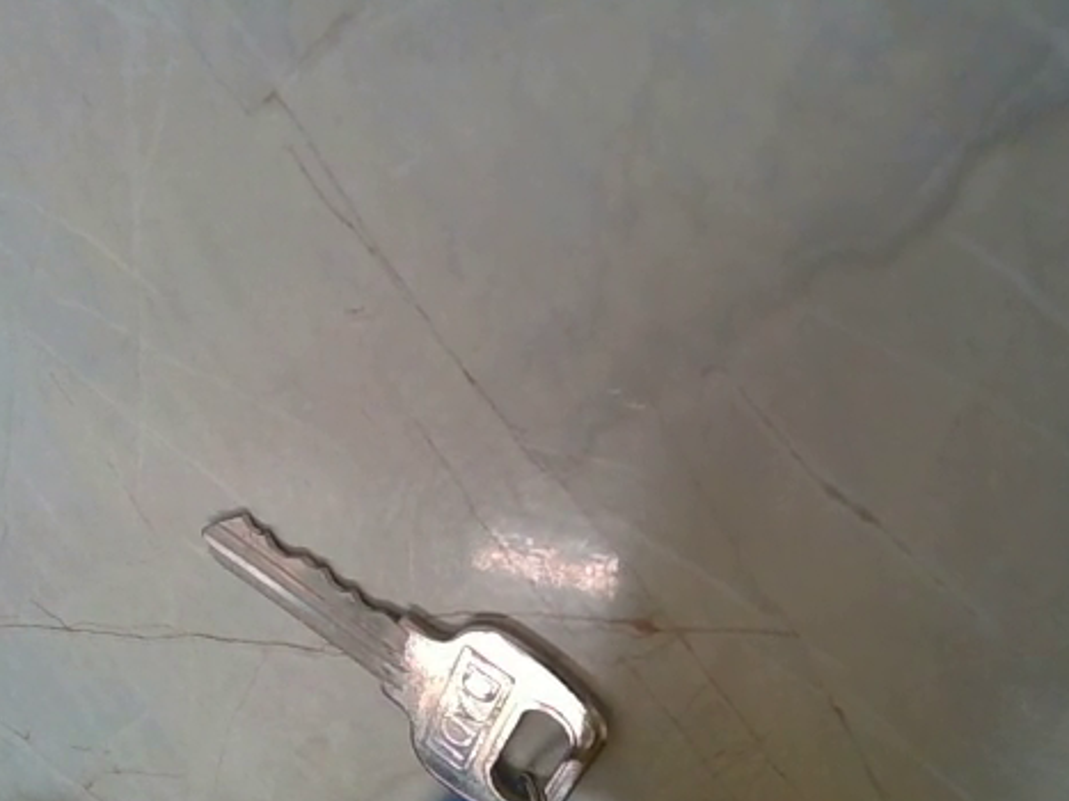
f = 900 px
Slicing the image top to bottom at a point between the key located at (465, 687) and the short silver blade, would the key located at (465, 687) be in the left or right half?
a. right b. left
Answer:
a
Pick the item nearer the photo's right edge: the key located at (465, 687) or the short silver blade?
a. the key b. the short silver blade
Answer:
a
